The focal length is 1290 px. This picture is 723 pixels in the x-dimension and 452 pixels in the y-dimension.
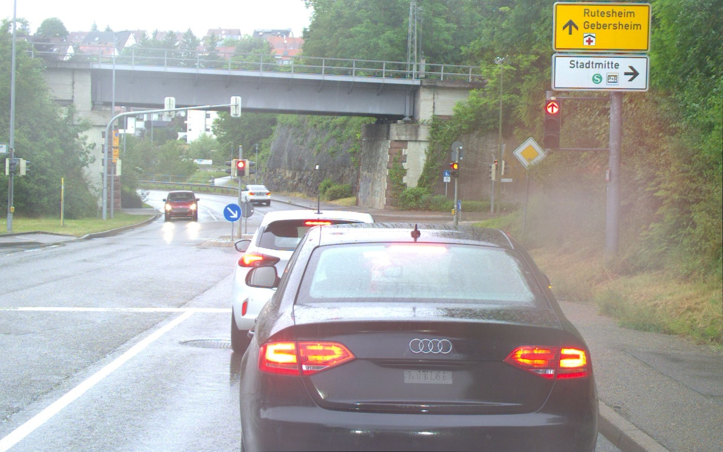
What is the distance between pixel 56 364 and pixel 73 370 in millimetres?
273

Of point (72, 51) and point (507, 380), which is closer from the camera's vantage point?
point (507, 380)

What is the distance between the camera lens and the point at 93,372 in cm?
1124

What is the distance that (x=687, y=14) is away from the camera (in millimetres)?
24698

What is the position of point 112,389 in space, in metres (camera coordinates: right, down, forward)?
(-1.97, 1.33, 10.30)

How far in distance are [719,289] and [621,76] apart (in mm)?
5496

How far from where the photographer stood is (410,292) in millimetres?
5751

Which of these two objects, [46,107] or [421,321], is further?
[46,107]

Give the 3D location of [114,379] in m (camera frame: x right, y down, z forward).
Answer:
(-2.05, 1.31, 10.82)

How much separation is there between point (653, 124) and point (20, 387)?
53.5ft

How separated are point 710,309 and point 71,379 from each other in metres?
8.25

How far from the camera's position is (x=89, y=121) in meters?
76.4

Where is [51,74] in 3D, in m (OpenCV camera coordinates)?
(-17.98, -8.51, 75.49)

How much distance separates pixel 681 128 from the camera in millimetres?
22824

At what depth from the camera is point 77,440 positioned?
26.7 feet

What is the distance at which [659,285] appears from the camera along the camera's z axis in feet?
62.8

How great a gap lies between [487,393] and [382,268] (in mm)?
716

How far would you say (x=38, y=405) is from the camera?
31.1 ft

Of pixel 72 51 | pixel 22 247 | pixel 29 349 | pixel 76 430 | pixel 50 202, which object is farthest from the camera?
pixel 72 51

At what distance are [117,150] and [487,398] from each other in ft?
202

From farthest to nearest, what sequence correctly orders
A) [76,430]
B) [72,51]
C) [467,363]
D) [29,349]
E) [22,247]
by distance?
[72,51], [22,247], [29,349], [76,430], [467,363]

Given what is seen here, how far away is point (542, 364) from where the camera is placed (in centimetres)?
574

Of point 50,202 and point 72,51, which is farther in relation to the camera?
point 72,51
